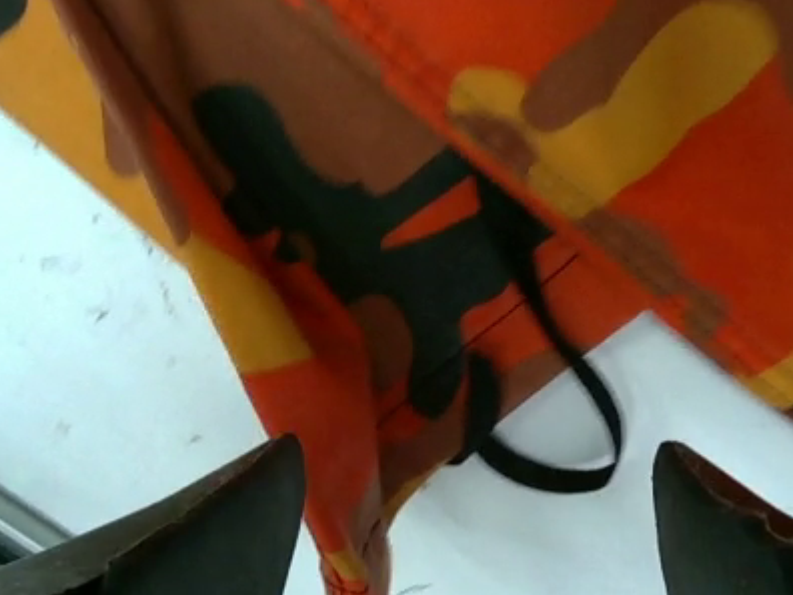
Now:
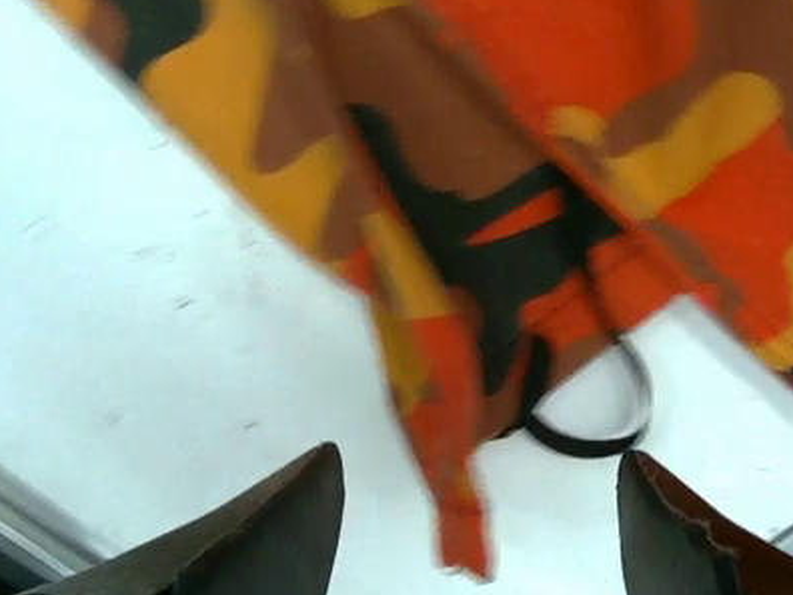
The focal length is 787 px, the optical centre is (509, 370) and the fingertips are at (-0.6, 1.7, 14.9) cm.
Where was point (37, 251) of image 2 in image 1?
out of view
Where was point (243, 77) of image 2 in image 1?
[71, 66]
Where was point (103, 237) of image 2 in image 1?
[8, 246]
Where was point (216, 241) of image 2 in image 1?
[117, 248]
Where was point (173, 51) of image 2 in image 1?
out of view
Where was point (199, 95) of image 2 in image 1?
[36, 88]
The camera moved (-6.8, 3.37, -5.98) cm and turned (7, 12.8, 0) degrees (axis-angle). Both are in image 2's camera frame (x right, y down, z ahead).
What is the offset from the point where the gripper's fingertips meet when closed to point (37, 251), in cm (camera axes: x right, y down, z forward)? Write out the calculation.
Match in image 1: out of view, so can't triangulate
Depth: about 26.4 cm
Right of the camera: about -16.0 cm
Down from the camera: about -4.0 cm
From the fingertips = (right, down, depth) - fingertips = (-16.0, -4.0, 26.4) - (-0.6, 1.7, 14.9) = (-15.4, -5.7, 11.5) cm
Between the fingers? no
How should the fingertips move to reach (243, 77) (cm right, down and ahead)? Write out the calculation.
Match in image 1: (71, 66)
Lens distortion: small
Without the rotation = (71, 66) rotated by (-7, -12.8, 0) degrees = (-170, 132)
Disparity in x = -170 - 243 = -413 px
Pixels from centre = -170 - 509 = -679 px
Depth = (focal length * move right - pixels from centre * move ahead) / disparity = (787 * (-6.8) - (-679) * (-5.98)) / (-413) = (-5351.6 - 4060.42) / (-413) = -9412.02 / (-413) = 22.8 cm
Right of the camera = (x - centre x) * depth / focal length = (243 - 509) * 22.8 / 787 = -7.7 cm
Down from the camera = (y - centre y) * depth / focal length = (77 - 370) * 22.8 / 787 = -8.5 cm
From the fingertips = (right, down, depth) - fingertips = (-7.7, -8.5, 22.8) - (-0.6, 1.7, 14.9) = (-7.1, -10.2, 7.9) cm
Between the fingers? no
